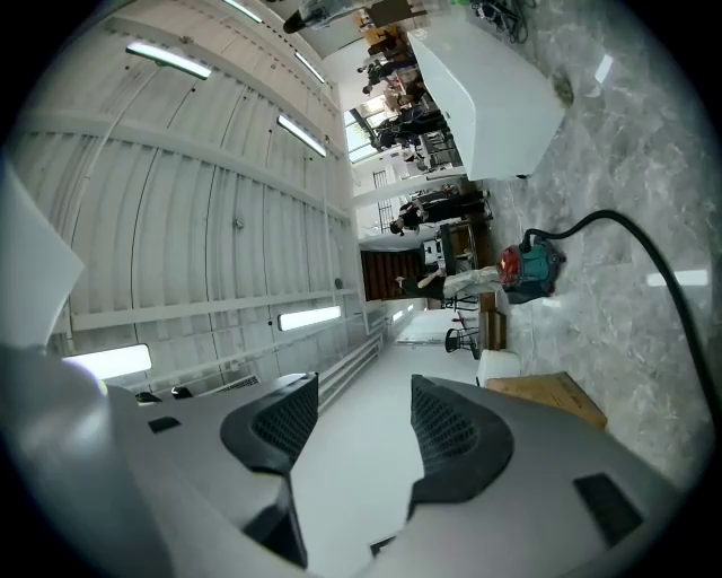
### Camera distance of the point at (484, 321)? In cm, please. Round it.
The camera sees the point at (484, 321) at a depth of 260 cm.

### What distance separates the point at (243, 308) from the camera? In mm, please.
The z-distance from the camera to the point at (243, 308) is 1665 mm.

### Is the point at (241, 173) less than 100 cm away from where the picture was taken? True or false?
False.

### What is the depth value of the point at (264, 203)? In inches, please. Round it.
The point at (264, 203) lies at roughly 78 in from the camera.

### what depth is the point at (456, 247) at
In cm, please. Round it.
The distance from the camera to the point at (456, 247) is 288 cm.

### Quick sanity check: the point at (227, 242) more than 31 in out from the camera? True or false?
True.

